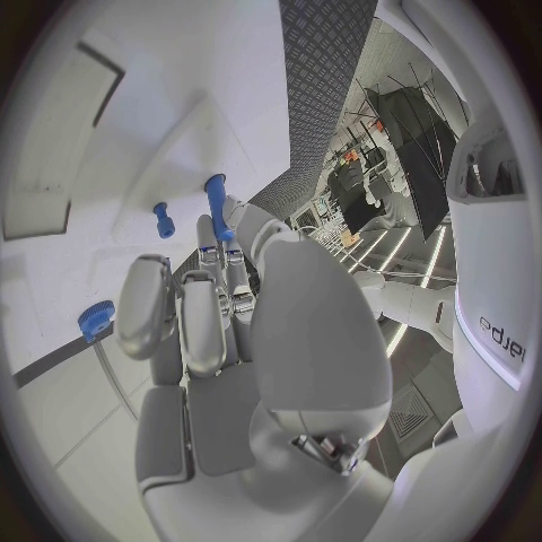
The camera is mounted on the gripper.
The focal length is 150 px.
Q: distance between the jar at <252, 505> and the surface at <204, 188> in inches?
Can't see any jar
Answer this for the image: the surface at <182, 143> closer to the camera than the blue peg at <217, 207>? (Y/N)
Y
